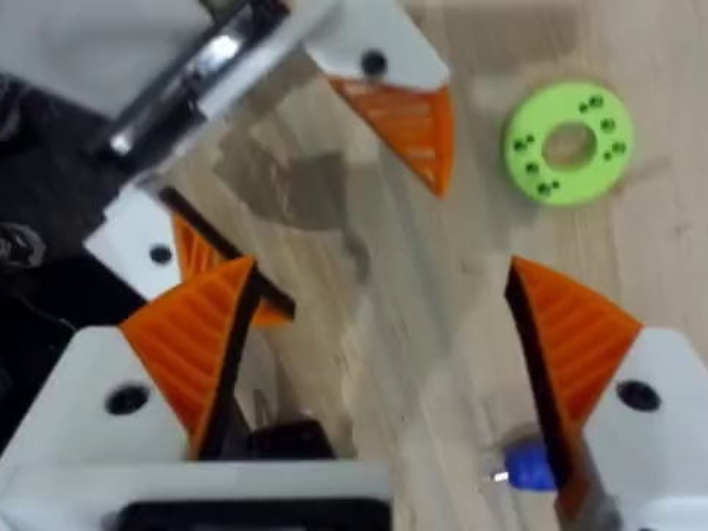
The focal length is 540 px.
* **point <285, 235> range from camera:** 43.8 cm
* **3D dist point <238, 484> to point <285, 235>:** 35.2 cm
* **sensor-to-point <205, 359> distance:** 13.1 cm
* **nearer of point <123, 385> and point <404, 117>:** point <123, 385>
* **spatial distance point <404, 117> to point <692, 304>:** 34.4 cm
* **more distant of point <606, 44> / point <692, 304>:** point <692, 304>
